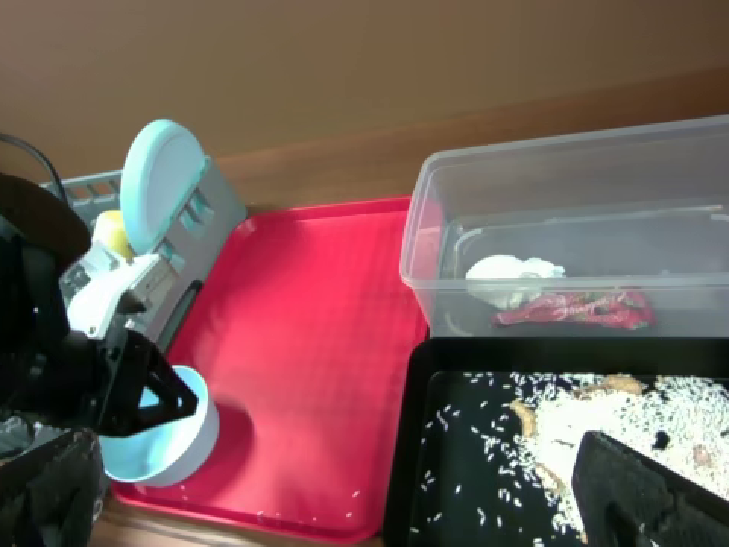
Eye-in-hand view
What's the depth to pixel column 591, row 230?
[A] 265mm
[B] 517mm
[C] 1977mm
[D] 1011mm
Answer:
B
what depth is pixel column 34, row 453 at
[A] 140mm
[B] 75mm
Answer:
B
Range to pixel column 44, row 181?
[A] 2118mm
[B] 1030mm
Answer:
B
What's the distance from my viewpoint to pixel column 222, row 198?
[A] 970mm
[B] 1383mm
[C] 681mm
Answer:
C
Report the point-to-point distance between pixel column 463, row 70 and pixel column 535, row 328.
[A] 203mm
[B] 423mm
[C] 880mm
Answer:
B
Distance of pixel column 119, row 432 from the lens?
[A] 296mm
[B] 503mm
Answer:
A
